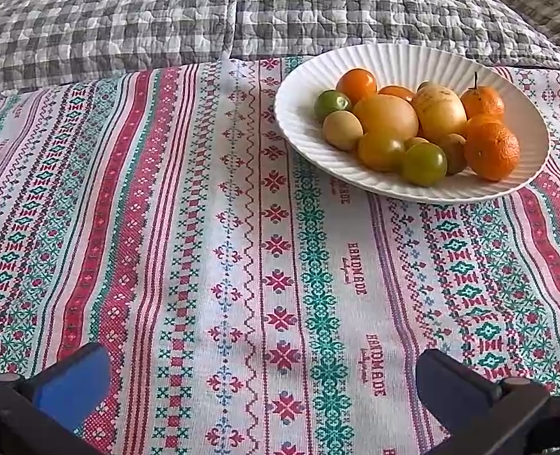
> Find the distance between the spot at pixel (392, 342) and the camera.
That's 25.0 centimeters.
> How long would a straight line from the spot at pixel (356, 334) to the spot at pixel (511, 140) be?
The distance is about 16.2 centimeters.
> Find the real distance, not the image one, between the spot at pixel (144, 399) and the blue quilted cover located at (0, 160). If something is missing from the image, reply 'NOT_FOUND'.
NOT_FOUND
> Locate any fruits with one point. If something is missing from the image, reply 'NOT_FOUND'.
(413, 121)
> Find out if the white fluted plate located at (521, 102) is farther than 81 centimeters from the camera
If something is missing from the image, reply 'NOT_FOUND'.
No.
